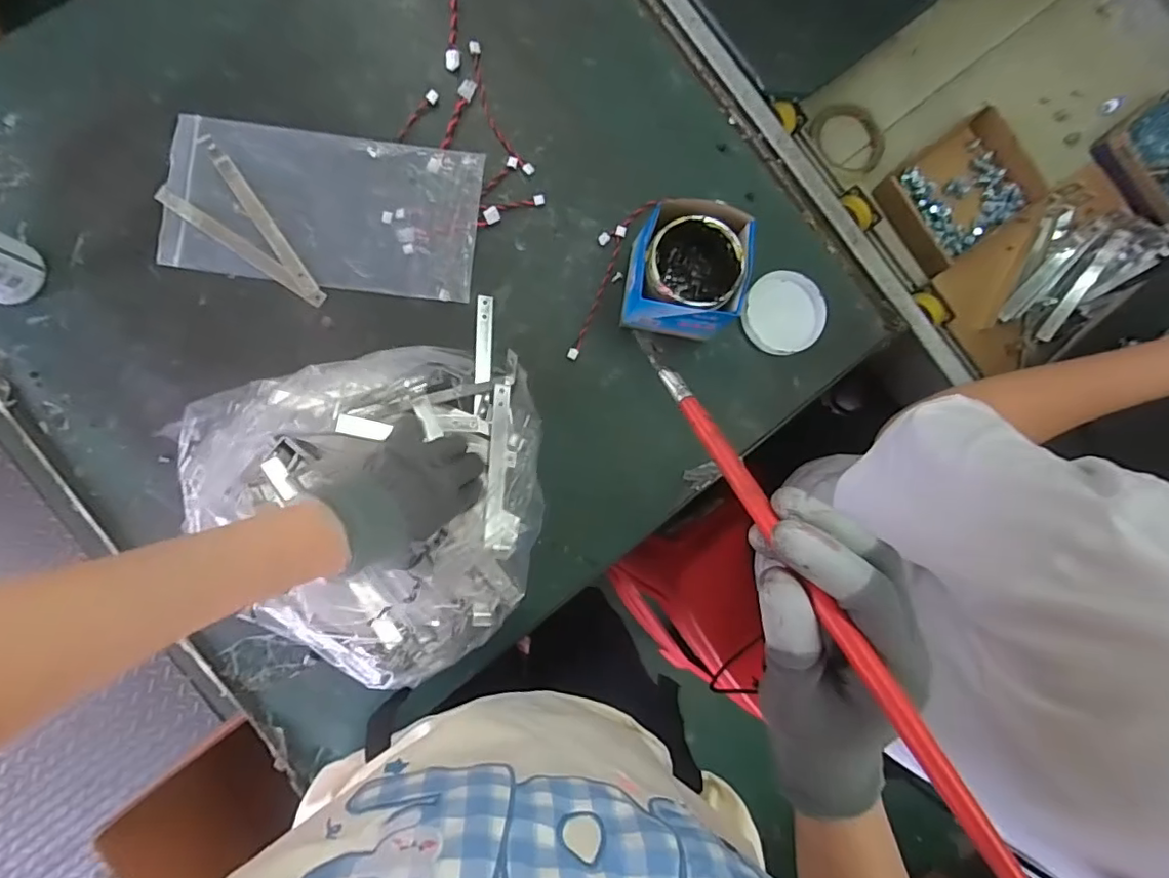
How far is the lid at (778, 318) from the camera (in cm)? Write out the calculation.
Edge pixels: (740, 316), (827, 316)
Real size ~ 9.3 cm
Size in pixels = 827 - 740 = 87 px
Focal length ~ 570 px
Depth = focal length * real size / size in pixels = 570 * 9.3 / 87 = 60.9 cm
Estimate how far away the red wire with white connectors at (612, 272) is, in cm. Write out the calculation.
Edge pixels: (651, 200), (567, 359)
Real size ~ 18.7 cm
Size in pixels = sqrt((651 - 567)**2 + (359 - 200)**2) = 180 px
Depth = focal length * real size / size in pixels = 570 * 18.7 / 180 = 59.2 cm
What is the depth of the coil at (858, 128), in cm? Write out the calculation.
Edge pixels: (825, 106), (869, 173)
Real size ~ 9.9 cm
Size in pixels = sqrt((869 - 825)**2 + (173 - 106)**2) = 80 px
Depth = focal length * real size / size in pixels = 570 * 9.9 / 80 = 70.5 cm
